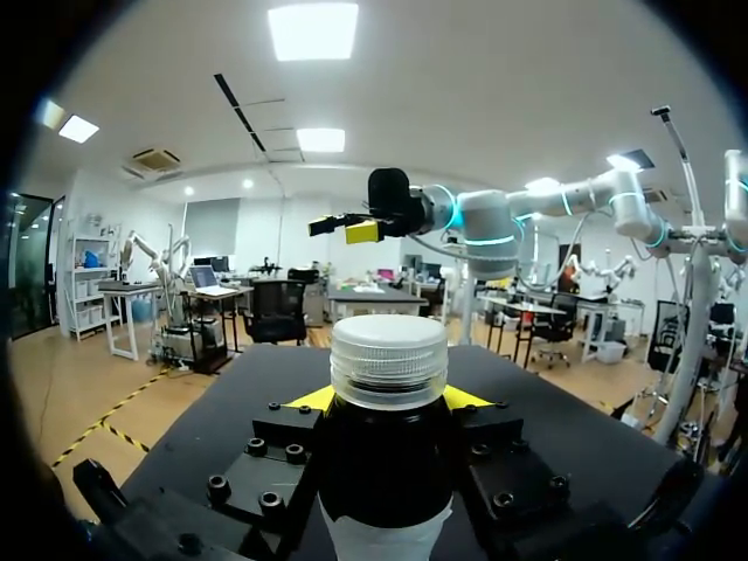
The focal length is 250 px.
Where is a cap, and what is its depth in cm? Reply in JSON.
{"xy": [388, 361], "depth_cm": 8.0}
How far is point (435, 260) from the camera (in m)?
4.57
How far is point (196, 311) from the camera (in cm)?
188.6
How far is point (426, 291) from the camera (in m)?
4.45
